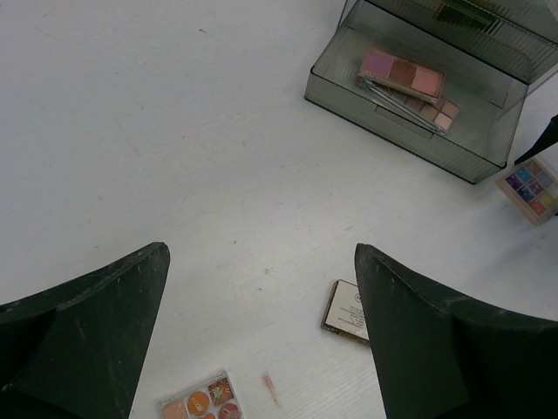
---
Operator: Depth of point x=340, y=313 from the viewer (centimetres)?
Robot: Around 33.3 centimetres
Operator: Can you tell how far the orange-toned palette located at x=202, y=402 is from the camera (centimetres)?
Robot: Around 30.0 centimetres
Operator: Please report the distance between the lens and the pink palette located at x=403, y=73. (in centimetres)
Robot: Around 42.8 centimetres
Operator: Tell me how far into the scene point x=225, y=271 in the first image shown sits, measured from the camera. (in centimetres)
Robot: Around 34.7 centimetres
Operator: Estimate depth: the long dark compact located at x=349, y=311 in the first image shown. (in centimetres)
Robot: Around 33.5 centimetres
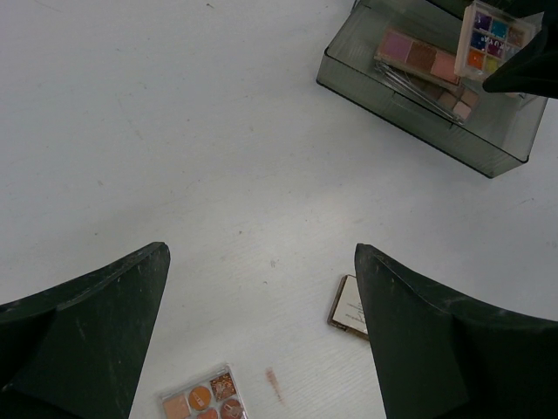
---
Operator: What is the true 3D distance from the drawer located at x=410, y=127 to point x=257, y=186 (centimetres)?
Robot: Around 19.0 centimetres
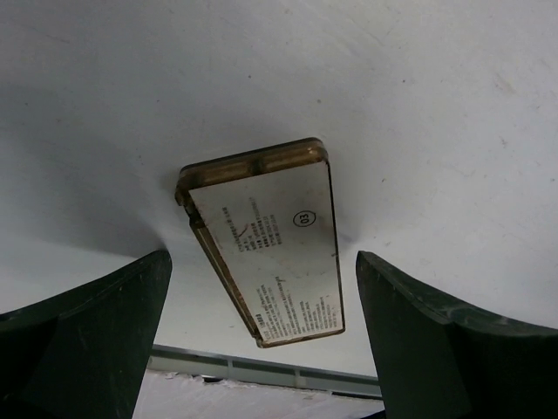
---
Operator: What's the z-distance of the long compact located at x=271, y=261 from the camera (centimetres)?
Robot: Around 14.1 centimetres
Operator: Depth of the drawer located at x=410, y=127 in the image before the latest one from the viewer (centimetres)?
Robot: Around 39.1 centimetres
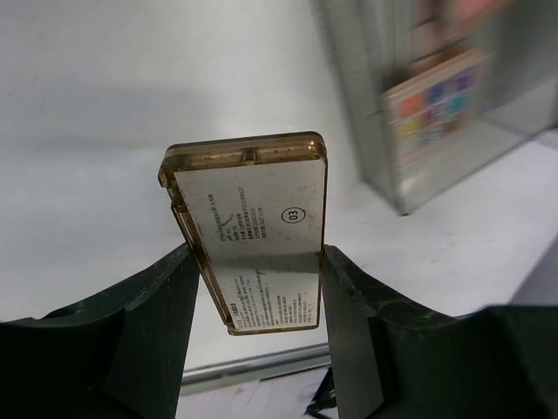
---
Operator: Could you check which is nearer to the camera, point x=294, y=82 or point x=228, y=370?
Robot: Point x=294, y=82
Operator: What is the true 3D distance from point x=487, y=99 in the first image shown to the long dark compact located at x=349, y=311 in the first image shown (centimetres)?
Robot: Around 35.4 centimetres
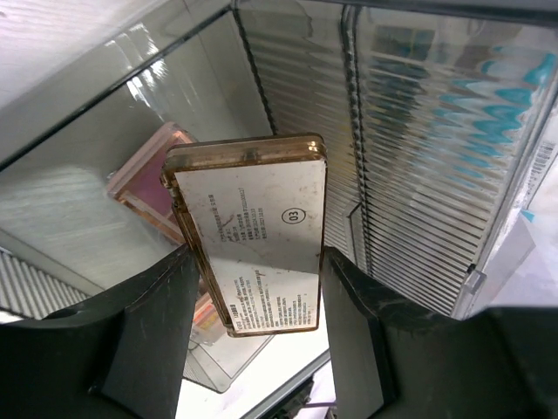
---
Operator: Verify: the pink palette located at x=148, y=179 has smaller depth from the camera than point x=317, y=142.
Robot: Nope
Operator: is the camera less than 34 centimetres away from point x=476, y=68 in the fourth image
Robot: Yep
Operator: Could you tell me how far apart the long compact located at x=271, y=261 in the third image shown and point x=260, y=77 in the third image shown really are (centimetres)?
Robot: Around 7.3 centimetres
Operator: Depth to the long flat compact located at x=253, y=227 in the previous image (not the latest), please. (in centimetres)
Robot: Around 12.3 centimetres
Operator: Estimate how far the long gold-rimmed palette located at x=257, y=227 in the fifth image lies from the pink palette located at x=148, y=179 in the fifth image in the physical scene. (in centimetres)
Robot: Around 7.3 centimetres
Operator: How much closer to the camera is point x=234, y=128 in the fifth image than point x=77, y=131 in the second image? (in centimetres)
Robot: 13.4 centimetres
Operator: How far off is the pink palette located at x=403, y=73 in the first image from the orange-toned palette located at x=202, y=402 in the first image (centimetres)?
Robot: Around 43.0 centimetres
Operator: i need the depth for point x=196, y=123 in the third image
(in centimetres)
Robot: Around 10.5 centimetres
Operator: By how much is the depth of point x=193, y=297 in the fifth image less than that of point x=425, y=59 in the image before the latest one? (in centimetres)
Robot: 9.1 centimetres
